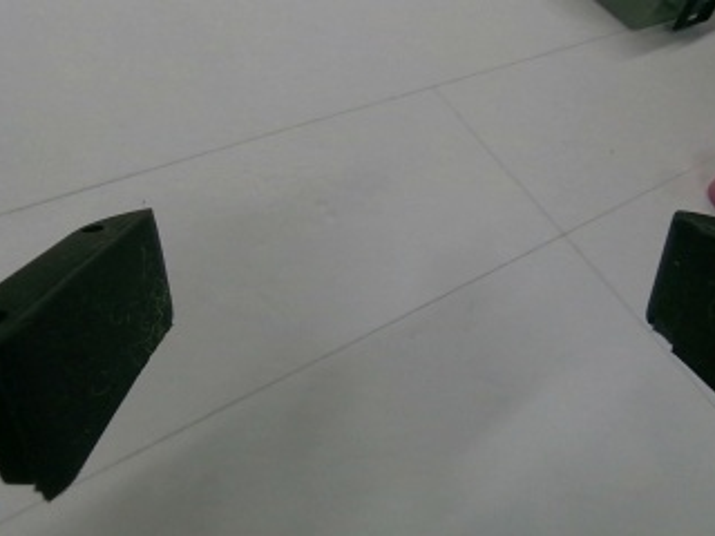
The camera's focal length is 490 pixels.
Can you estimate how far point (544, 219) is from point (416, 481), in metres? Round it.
0.11
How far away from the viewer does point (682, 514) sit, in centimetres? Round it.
14
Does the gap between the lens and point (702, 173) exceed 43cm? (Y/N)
N
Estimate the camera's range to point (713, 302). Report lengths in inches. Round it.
3
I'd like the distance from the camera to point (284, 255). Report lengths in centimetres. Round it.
17
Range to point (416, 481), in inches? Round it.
5
